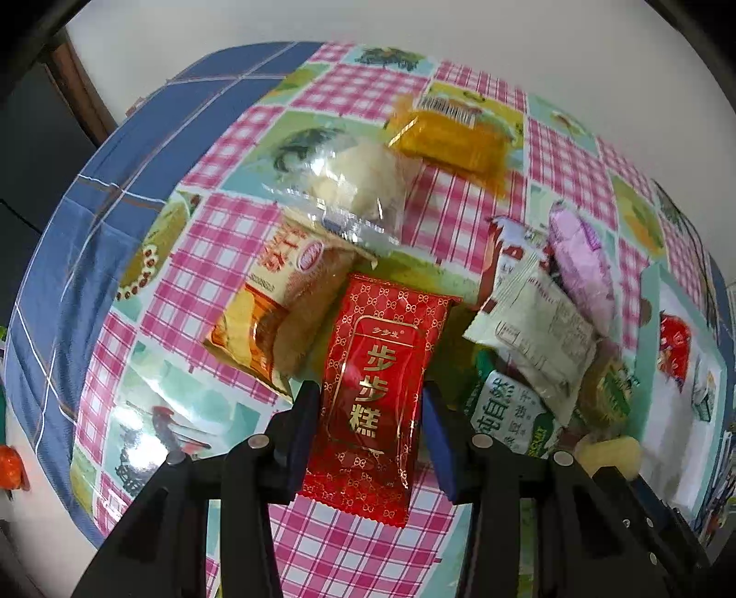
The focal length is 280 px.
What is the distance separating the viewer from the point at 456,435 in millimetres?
81

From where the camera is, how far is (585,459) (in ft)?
0.407

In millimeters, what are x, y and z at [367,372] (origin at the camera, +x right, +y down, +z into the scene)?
(0, 23, 117)

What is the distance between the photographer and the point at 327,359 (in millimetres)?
123

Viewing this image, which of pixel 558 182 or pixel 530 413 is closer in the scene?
pixel 530 413

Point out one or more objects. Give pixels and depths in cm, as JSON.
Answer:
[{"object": "red cake packet", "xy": [375, 396], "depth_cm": 11.3}]

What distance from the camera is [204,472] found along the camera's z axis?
0.210ft

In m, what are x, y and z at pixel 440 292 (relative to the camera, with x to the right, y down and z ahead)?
(0.046, -0.015, 0.173)

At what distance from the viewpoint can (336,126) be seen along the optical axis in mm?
214

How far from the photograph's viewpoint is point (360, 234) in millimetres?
144

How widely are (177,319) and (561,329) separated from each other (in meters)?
0.235

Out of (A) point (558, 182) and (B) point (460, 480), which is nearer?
(B) point (460, 480)

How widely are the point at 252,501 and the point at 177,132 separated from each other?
1.183 feet

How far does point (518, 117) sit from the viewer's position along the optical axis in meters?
0.231

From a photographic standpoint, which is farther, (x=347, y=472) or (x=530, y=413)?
(x=530, y=413)

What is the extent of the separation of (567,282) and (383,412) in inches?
6.15

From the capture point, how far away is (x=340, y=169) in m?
0.141

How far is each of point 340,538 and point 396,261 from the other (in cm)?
17.5
